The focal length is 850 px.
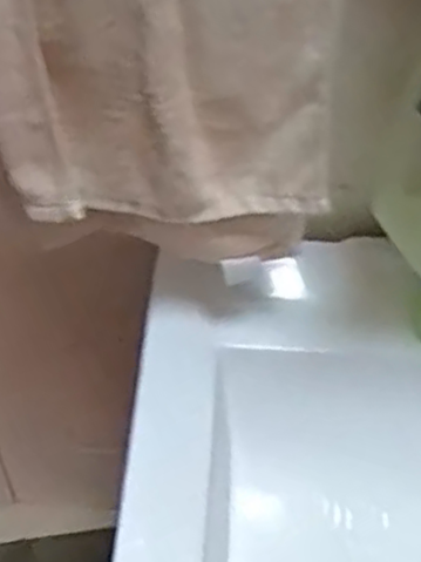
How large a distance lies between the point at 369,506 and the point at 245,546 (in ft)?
0.421

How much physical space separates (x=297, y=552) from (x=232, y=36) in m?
0.534

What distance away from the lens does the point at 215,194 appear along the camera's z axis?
0.620 meters

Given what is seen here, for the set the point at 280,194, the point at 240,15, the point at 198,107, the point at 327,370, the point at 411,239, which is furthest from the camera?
the point at 327,370

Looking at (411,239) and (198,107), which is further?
(411,239)

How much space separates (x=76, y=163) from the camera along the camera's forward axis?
1.982 ft

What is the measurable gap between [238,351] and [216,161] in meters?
0.251

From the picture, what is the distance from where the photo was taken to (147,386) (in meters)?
0.689

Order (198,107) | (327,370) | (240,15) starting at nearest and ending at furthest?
(240,15), (198,107), (327,370)

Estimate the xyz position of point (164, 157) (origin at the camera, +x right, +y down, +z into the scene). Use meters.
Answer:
(-0.031, -0.084, 0.574)

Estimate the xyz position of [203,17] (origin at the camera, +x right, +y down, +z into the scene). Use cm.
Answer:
(-0.4, -15.6, 49.4)

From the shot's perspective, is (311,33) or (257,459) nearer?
(311,33)

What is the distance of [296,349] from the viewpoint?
81.3cm

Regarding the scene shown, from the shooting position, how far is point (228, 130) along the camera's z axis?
57.8 centimetres

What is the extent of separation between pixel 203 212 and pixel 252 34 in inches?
6.37

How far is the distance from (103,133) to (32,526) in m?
1.096

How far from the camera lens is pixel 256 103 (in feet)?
1.809

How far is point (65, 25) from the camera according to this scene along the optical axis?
52.3 cm

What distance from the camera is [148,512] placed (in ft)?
2.168

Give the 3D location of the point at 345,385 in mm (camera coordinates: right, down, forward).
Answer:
(130, 100, 820)

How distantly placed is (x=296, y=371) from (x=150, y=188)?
11.46 inches

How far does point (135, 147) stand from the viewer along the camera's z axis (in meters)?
0.571
